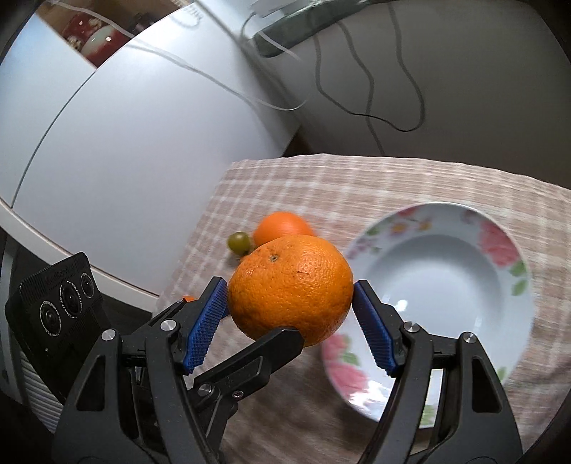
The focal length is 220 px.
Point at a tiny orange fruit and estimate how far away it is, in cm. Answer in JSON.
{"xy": [296, 281], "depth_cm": 10.0}
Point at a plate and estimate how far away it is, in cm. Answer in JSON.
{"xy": [453, 273], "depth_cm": 14.2}
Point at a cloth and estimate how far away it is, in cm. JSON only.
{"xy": [300, 413], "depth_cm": 15.4}
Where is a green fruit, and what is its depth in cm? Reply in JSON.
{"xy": [238, 242], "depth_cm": 29.7}
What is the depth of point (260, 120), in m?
0.546
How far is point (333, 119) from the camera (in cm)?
55.0
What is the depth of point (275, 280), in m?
0.101
